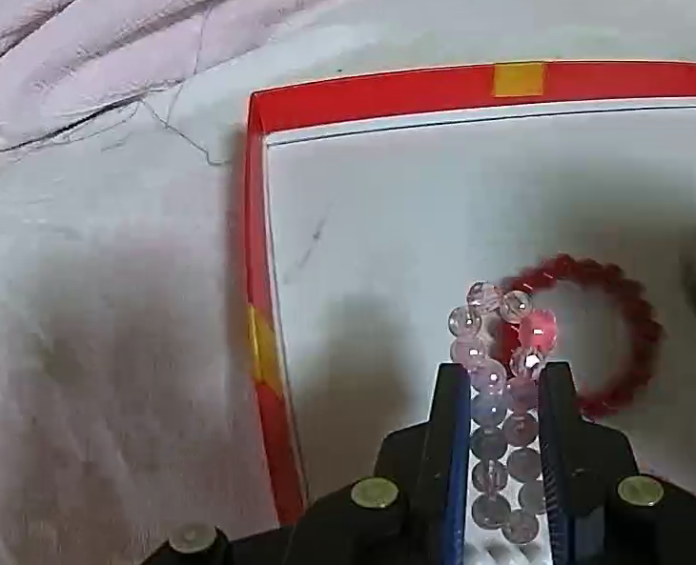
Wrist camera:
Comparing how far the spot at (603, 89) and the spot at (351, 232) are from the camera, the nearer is the spot at (351, 232).
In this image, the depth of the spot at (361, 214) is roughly 231 millimetres.
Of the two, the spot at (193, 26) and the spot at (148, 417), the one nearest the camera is the spot at (148, 417).
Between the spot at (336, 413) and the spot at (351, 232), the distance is 74 millimetres.
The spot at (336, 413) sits 185 millimetres from the camera.
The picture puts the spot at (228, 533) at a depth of 168 millimetres.
